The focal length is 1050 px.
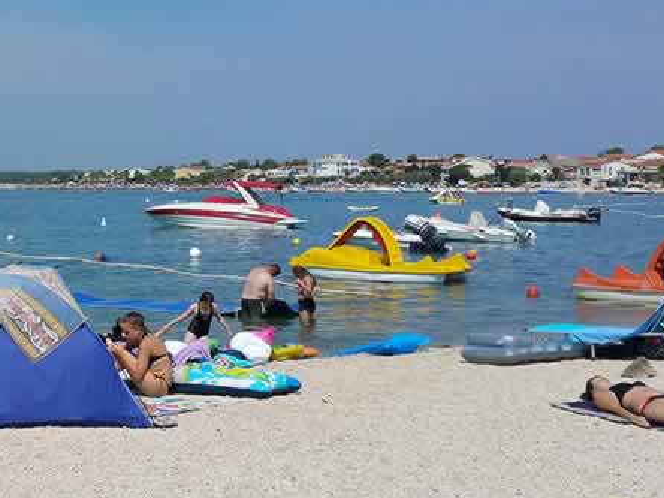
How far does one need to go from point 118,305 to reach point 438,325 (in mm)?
6010

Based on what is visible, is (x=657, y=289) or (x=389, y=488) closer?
(x=389, y=488)

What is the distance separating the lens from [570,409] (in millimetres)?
9872

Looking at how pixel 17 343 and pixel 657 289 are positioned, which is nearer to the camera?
pixel 17 343

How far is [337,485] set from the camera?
7.47 m

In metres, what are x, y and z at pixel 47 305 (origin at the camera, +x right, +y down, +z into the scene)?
(-2.58, 0.51, 9.47)

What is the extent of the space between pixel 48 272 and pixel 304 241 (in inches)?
1419

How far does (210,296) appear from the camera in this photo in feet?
45.3

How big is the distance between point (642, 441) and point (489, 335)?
4792 millimetres

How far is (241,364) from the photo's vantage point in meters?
12.5

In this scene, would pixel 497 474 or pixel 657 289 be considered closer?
pixel 497 474

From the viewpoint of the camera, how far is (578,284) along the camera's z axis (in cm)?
2291

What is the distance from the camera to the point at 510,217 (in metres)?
58.3

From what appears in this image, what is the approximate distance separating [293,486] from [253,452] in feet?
3.20

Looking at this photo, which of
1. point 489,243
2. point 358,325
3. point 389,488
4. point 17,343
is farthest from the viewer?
point 489,243

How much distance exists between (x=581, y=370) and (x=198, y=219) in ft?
127

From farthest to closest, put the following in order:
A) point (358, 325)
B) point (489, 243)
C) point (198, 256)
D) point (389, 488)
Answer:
point (489, 243), point (198, 256), point (358, 325), point (389, 488)

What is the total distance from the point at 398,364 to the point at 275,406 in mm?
3344

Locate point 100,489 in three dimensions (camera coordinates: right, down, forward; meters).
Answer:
(-1.62, 1.68, 7.28)

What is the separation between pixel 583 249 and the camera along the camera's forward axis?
141 ft

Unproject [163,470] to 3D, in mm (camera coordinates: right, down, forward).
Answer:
(-1253, 1649, 7776)

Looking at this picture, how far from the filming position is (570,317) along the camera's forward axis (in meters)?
20.3

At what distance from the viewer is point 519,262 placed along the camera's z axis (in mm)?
34588
